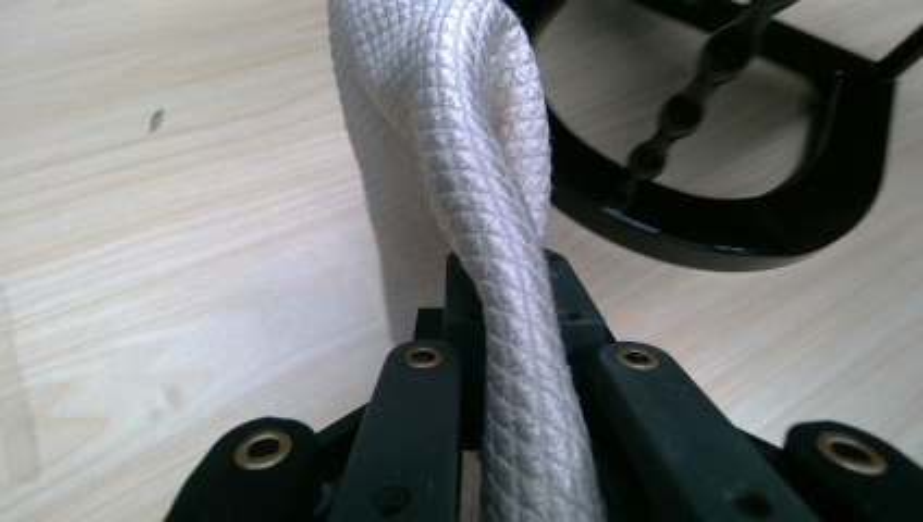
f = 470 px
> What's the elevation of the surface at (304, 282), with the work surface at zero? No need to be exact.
0in
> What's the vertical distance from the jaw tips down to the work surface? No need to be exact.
4in
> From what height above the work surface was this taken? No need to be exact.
8in
